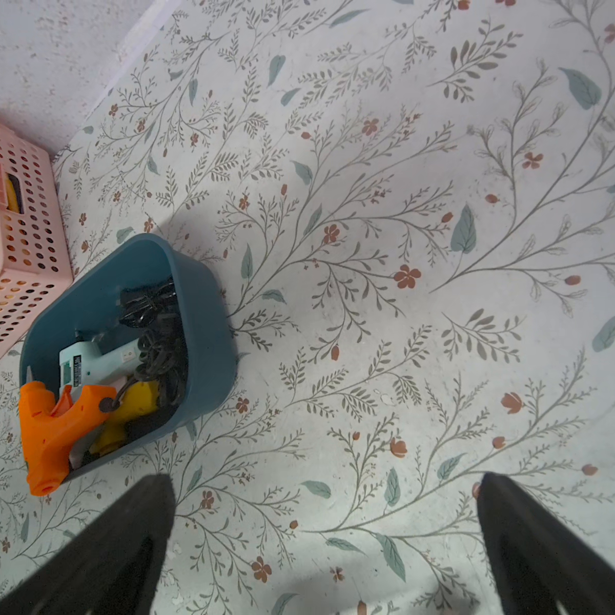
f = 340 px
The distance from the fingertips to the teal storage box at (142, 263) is 32 centimetres.
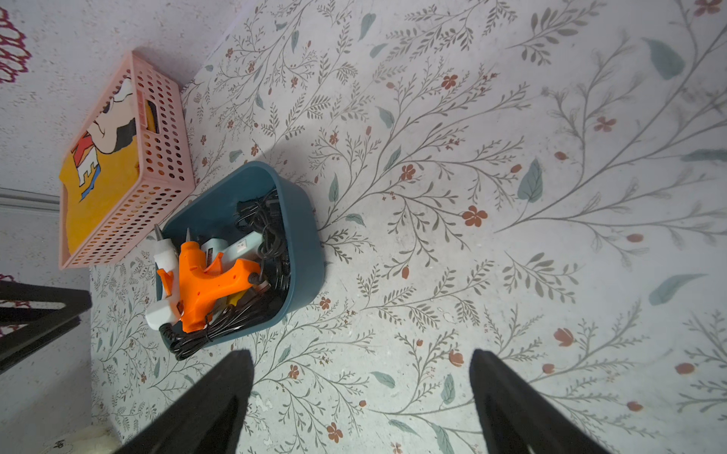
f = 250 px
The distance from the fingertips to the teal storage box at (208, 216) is 34 centimetres.
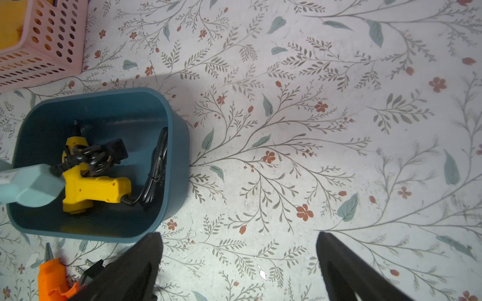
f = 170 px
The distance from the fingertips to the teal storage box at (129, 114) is 27 centimetres.
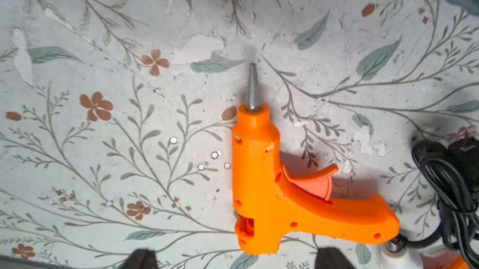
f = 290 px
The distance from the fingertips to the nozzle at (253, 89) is 10 centimetres.
